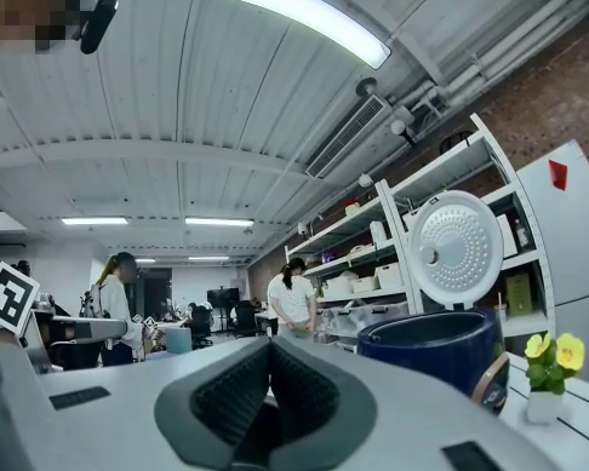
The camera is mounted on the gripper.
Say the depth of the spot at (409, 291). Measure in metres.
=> 1.36 meters
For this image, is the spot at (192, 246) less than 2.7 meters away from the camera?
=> no
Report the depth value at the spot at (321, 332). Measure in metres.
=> 2.15 meters
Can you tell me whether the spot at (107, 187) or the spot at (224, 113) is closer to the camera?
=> the spot at (224, 113)
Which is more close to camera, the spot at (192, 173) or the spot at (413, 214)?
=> the spot at (413, 214)
